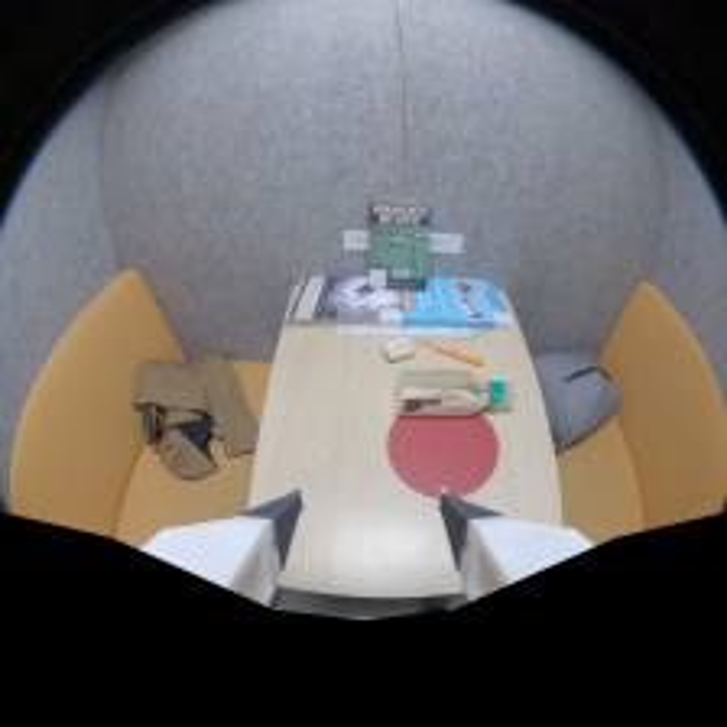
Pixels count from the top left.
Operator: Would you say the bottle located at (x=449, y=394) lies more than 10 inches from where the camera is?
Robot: Yes.
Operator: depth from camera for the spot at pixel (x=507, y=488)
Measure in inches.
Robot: 13.6
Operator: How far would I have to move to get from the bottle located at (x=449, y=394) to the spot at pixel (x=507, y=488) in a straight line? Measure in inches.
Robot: 6.7
